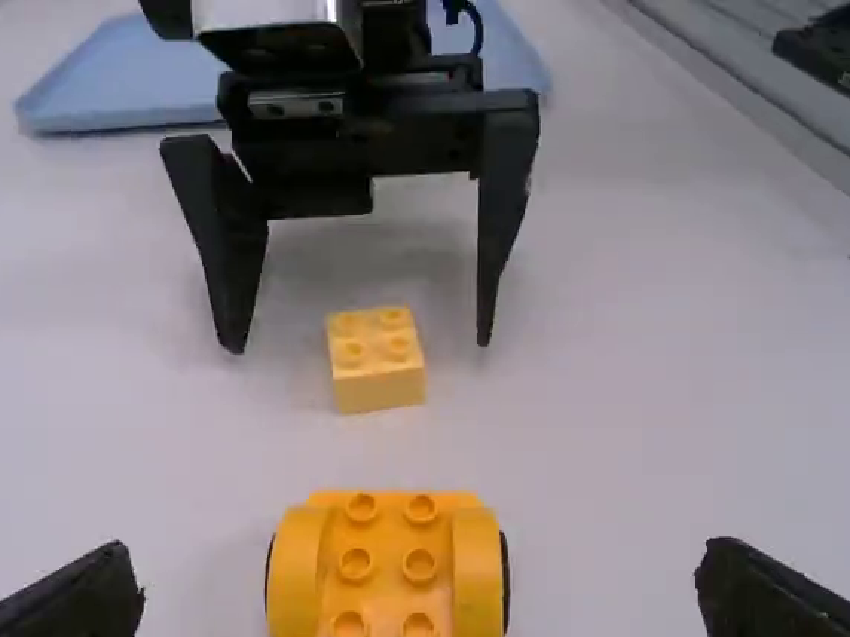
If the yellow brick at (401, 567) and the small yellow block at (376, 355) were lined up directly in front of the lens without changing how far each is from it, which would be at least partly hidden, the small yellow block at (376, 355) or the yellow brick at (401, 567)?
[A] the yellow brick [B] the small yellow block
B

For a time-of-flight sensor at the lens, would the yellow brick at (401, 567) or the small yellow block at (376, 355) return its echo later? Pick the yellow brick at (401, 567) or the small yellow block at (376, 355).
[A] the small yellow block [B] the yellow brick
A

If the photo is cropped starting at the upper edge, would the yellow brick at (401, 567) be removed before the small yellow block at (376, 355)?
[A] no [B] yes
A

